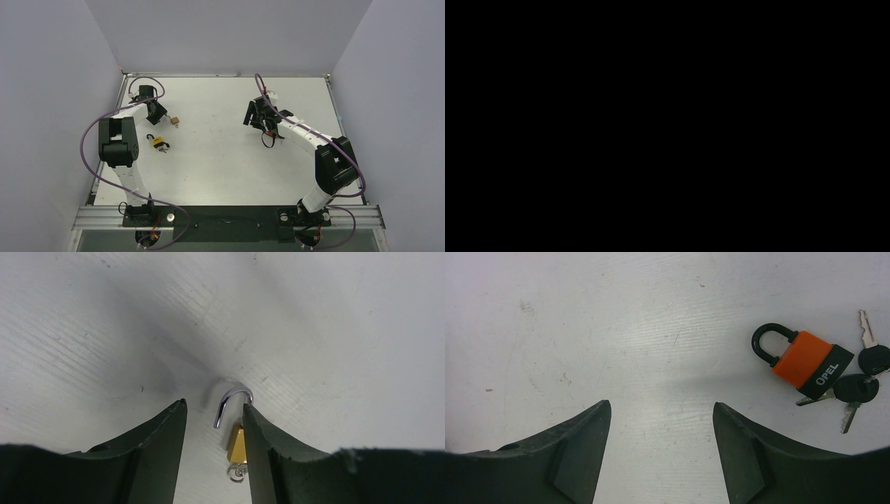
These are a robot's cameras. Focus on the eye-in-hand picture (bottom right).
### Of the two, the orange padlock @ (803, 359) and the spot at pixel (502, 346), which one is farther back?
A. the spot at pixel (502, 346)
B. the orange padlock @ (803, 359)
A. the spot at pixel (502, 346)

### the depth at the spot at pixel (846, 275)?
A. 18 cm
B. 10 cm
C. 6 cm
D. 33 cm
A. 18 cm

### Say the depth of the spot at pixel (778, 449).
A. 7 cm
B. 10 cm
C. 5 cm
A. 7 cm

